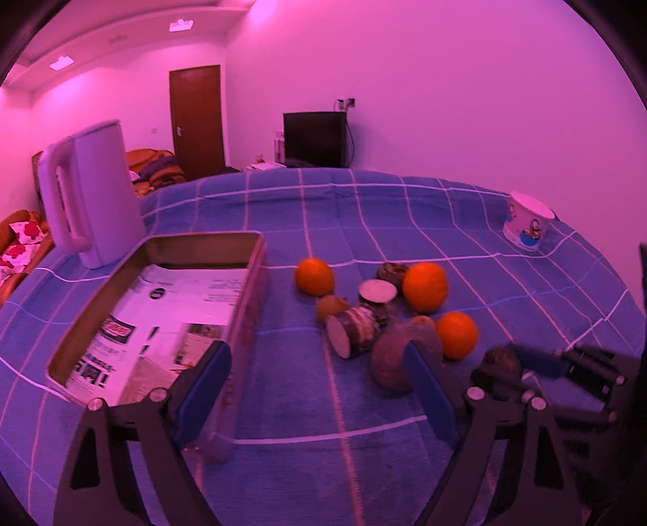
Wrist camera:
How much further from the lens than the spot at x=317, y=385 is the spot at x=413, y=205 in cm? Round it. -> 23 centimeters
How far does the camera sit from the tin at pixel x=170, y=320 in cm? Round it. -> 20 centimeters
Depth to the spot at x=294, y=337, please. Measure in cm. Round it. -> 19 centimeters
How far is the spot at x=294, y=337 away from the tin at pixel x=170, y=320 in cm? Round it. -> 12 centimeters
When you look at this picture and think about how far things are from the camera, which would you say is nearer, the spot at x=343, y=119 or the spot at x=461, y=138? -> The spot at x=461, y=138
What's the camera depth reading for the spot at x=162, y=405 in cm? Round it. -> 6 centimeters
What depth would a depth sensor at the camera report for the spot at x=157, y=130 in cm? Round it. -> 278 centimeters
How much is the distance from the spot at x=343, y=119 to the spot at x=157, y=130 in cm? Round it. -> 329 centimeters
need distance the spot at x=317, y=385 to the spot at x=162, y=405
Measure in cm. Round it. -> 11 centimeters
